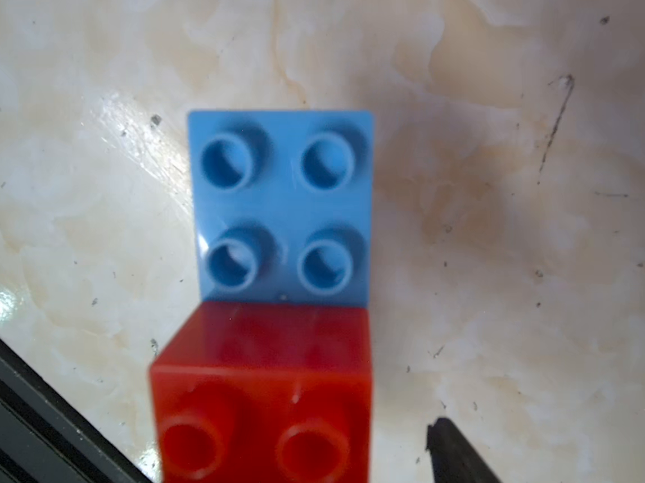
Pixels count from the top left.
(1) Looking at the image, how far left or right of the fingertips is the red brick at (265, 383)? Reply in plain English.
Solution: Should be 0.4 in to the left.
(2) What is the up/down distance the TCP must travel in the tool frame to align with the red brick at (265, 383)? Reply in plain English.
Solution: You need 1.8 in up.
